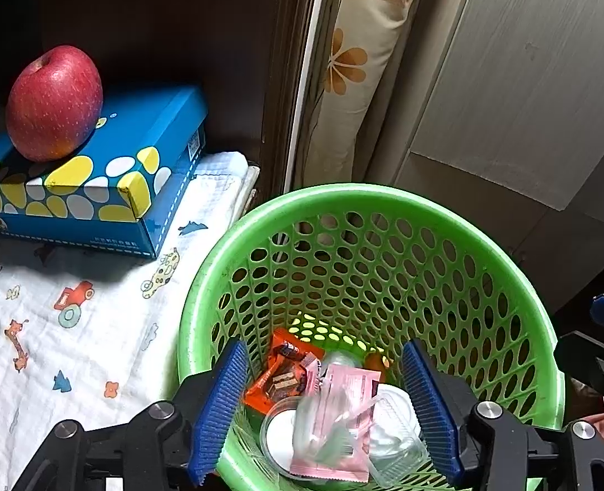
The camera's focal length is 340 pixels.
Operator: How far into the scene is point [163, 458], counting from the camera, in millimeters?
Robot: Around 60 mm.
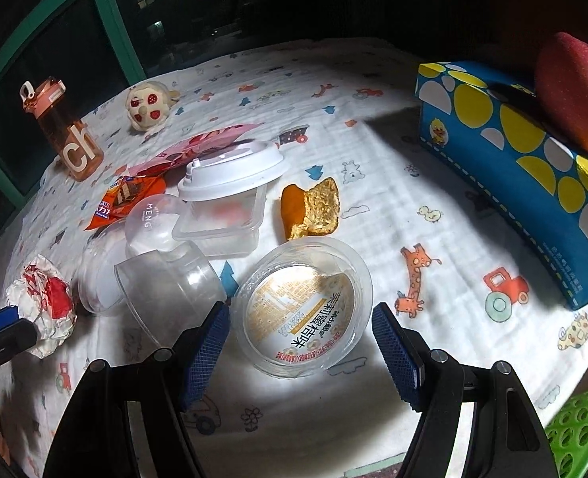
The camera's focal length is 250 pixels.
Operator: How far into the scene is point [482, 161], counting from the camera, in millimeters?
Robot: Around 138 mm.
